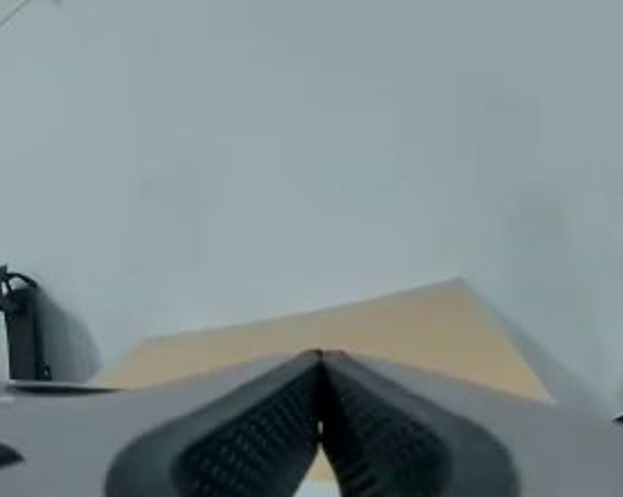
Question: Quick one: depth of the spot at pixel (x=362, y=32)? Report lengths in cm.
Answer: 75.7

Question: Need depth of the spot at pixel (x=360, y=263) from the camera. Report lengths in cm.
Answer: 90.4

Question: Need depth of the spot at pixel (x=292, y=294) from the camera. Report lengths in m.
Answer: 0.958

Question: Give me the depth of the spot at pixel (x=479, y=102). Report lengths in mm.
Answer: 752

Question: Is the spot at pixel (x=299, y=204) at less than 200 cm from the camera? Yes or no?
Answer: Yes

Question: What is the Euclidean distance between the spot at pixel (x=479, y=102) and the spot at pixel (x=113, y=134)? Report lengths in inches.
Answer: 42.1

